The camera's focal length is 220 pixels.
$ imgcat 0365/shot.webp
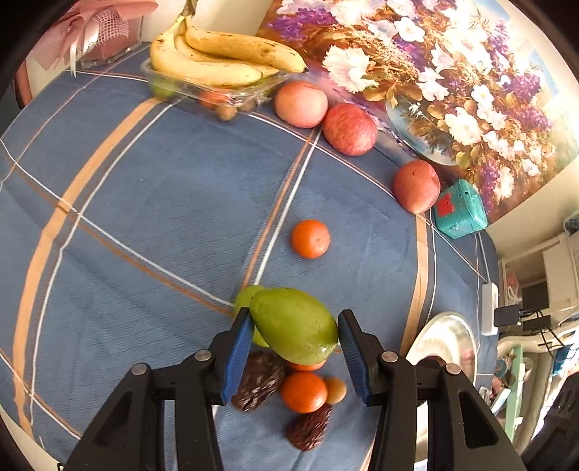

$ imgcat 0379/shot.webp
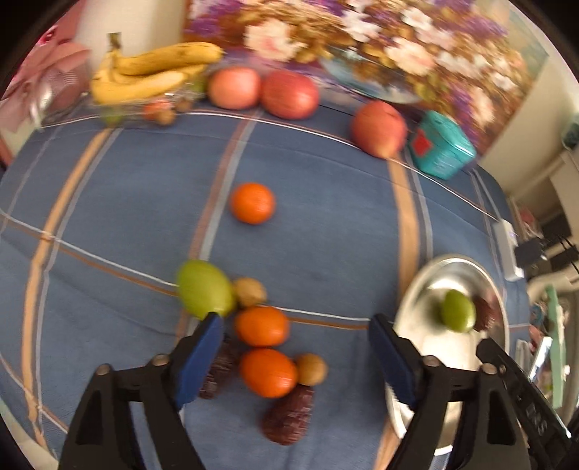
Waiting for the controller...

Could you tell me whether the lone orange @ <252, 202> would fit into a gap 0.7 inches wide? no
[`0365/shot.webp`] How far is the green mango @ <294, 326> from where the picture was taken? 3.9 inches
